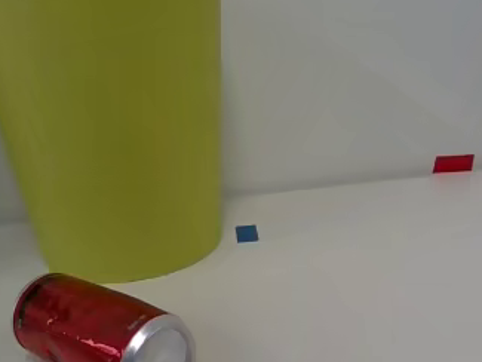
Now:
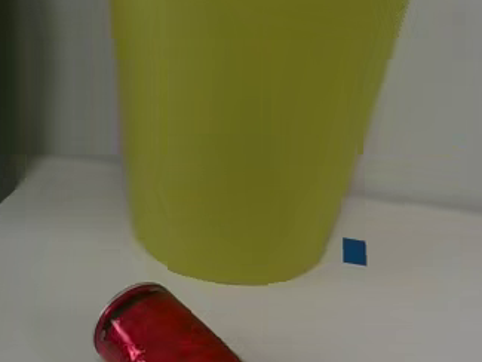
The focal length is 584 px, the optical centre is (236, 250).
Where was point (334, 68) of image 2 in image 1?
[168, 64]
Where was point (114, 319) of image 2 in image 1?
[27, 307]
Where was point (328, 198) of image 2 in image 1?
[203, 183]
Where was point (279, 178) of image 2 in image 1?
[151, 170]
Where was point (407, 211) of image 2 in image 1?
[289, 196]
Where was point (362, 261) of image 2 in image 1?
[254, 238]
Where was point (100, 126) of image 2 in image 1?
out of view
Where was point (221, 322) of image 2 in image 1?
hidden
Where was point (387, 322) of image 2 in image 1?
[281, 273]
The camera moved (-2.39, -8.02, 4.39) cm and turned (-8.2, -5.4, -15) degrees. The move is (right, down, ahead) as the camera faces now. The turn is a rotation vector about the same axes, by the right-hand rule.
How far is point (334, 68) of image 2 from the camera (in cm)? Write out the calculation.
Same point in image 1: (168, 64)
Lens distortion: small
Without the rotation = (168, 64) rotated by (8.2, 5.4, 15) degrees = (285, -36)
Parallax in y = -36 - 68 = -104 px
Pixels from centre = -36 - 250 = -286 px
Depth = (focal length · move down - pixels from centre · move ahead) / parallax = (584 · (-8.02) - (-286) · 4.39) / (-104) = (-4683.68 - (-1255.54)) / (-104) = -3428.14 / (-104) = 33.0 cm
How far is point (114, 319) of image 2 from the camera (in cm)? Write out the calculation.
Same point in image 1: (27, 307)
Lens distortion: small
Without the rotation = (27, 307) rotated by (8.2, 5.4, 15) degrees = (90, 176)
Parallax in y = 176 - 319 = -143 px
Pixels from centre = 176 - 250 = -74 px
Depth = (focal length · move down - pixels from centre · move ahead) / parallax = (584 · (-8.02) - (-74) · 4.39) / (-143) = (-4683.68 - (-324.86)) / (-143) = -4358.82 / (-143) = 30.5 cm
